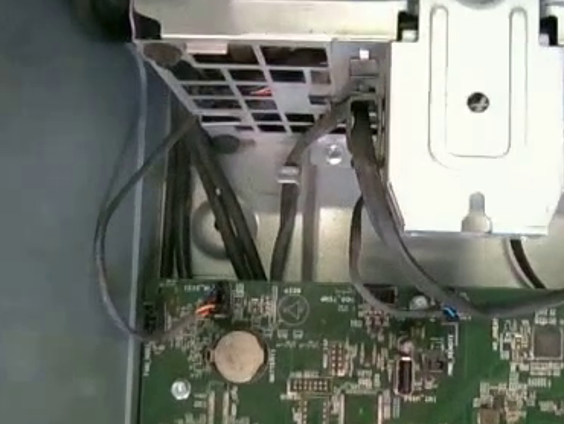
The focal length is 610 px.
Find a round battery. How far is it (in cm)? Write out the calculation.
Pixel: (238, 357)
Endpoints: (220, 374), (259, 335)
Apparent span = sqrt((259 - 220)^2 + (374 - 335)^2) = 55 px
Actual span: about 2.1 cm
Depth = focal length * actual span / apparent span = 610 * 2.1 / 55 = 23.3 cm
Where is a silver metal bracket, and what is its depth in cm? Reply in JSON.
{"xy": [476, 87], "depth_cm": 16.5}
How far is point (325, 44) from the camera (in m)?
0.172
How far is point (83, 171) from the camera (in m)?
0.192
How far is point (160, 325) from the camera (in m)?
0.242
